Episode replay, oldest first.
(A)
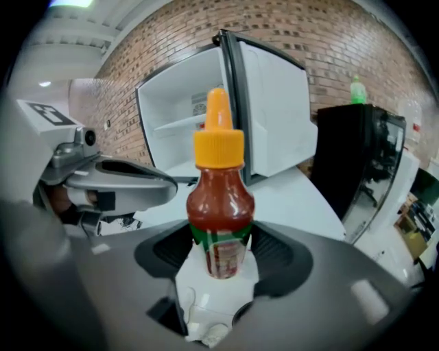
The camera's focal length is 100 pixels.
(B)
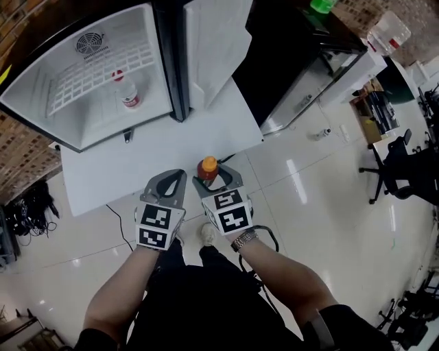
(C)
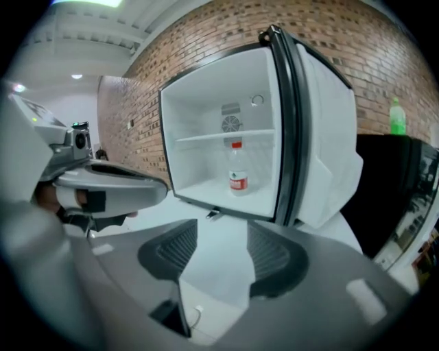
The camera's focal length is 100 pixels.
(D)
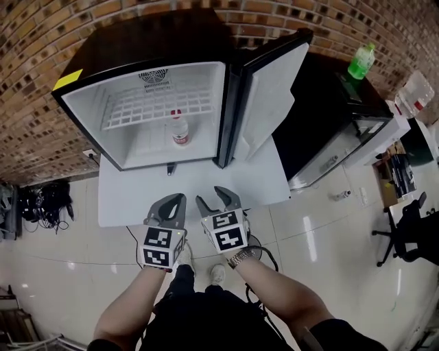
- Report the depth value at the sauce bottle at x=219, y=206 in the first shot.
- Roughly 6.3 centimeters.
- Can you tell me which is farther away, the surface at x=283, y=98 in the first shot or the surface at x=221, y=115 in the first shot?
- The surface at x=283, y=98 in the first shot is deeper.
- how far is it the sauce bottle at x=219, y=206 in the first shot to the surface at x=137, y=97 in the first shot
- Just about 56.5 centimeters.
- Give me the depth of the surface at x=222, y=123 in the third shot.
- Its depth is about 44.6 centimeters.
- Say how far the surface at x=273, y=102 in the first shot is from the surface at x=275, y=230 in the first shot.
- ~33.9 centimeters
